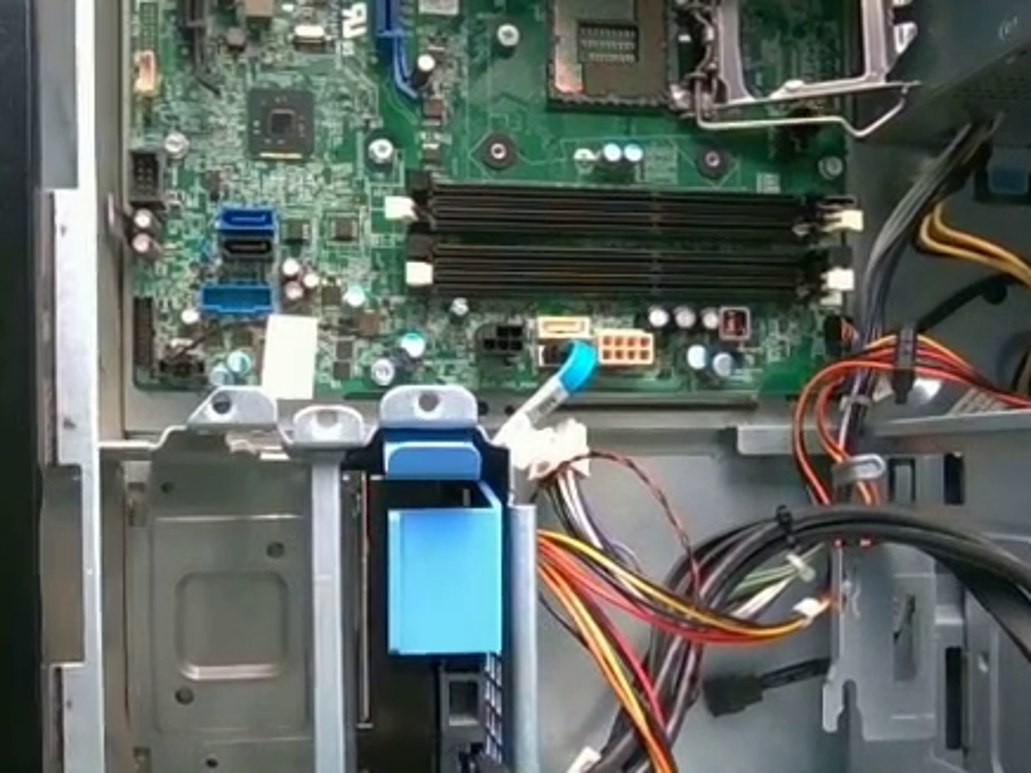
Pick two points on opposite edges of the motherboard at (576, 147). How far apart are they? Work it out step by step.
Actual span ≈ 24.2 cm
Edge pixels: (128, 147), (845, 147)
Span in pixels = 845 - 128 = 717 px
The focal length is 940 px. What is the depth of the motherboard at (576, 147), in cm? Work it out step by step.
Distance from the camera = focal length × actual span / span in pixels = 940 × 24.2 / 717 = 31.7 cm
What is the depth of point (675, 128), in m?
0.319
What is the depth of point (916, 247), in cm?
30.9
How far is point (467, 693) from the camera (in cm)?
17.4
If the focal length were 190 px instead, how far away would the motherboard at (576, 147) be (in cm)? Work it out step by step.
Distance from the camera = focal length × actual span / span in pixels = 190 × 24.2 / 717 = 6.4 cm
